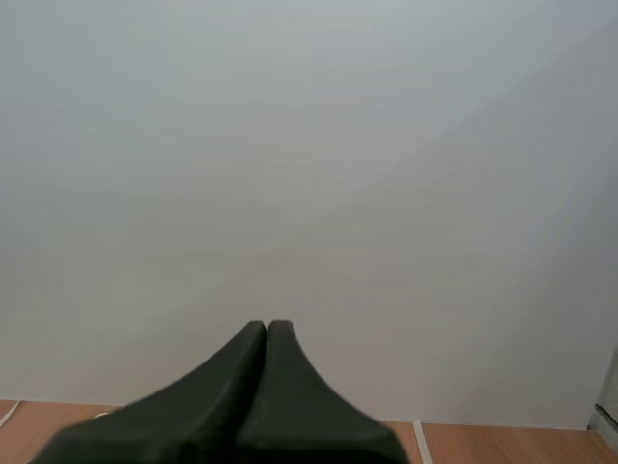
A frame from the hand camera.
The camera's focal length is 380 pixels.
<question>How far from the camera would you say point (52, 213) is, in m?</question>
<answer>0.473 meters</answer>
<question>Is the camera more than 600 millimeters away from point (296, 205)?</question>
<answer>no</answer>
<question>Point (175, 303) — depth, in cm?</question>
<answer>51.5 centimeters</answer>
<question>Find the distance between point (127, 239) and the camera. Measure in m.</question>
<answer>0.483 meters</answer>
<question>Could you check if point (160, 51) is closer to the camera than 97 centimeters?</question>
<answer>yes</answer>
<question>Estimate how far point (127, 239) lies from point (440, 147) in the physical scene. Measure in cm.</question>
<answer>40.4 centimeters</answer>
